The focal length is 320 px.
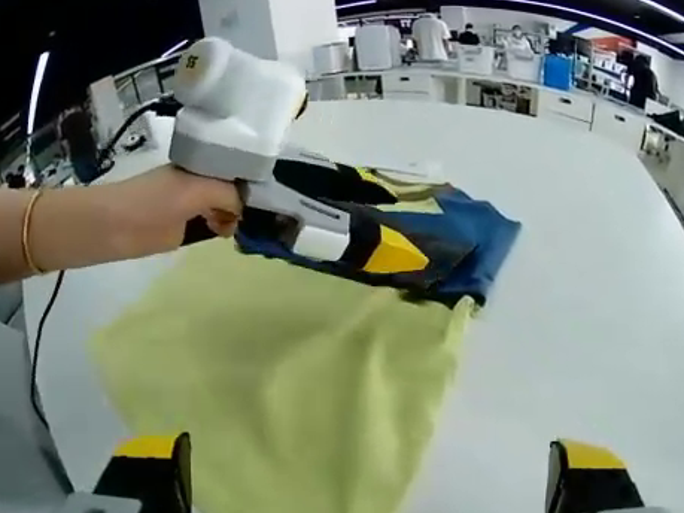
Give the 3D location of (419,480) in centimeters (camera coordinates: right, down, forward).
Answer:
(4.3, 12.6, 14.1)

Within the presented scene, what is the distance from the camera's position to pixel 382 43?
1966mm

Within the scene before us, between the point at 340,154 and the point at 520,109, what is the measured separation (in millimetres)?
4297

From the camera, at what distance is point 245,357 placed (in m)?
0.230

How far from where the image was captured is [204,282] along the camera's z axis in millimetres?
316

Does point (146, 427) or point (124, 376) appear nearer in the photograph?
point (146, 427)

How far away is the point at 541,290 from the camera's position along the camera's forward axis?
241 mm

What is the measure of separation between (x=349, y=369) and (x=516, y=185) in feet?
1.201

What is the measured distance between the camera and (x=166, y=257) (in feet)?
1.247

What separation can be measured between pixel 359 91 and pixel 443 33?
58.85 inches

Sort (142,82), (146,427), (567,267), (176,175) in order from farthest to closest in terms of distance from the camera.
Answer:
(142,82) → (567,267) → (146,427) → (176,175)

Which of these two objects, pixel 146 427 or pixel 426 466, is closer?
pixel 426 466

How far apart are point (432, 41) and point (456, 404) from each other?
4.495 meters

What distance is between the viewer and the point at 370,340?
22.5 cm

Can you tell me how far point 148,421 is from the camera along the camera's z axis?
19.1 centimetres

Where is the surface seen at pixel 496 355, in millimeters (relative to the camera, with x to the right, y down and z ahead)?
(112, 70, 199)

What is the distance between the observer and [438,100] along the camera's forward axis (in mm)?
2174

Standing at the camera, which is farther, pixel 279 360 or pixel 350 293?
pixel 350 293

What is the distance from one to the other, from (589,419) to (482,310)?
4.88 inches

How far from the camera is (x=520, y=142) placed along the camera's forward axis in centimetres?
56.2

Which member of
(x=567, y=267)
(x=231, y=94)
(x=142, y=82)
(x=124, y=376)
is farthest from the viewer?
(x=142, y=82)

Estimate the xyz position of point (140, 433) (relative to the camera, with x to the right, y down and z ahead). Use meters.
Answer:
(-0.164, 0.132, 0.182)

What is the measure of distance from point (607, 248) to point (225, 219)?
39.1 centimetres
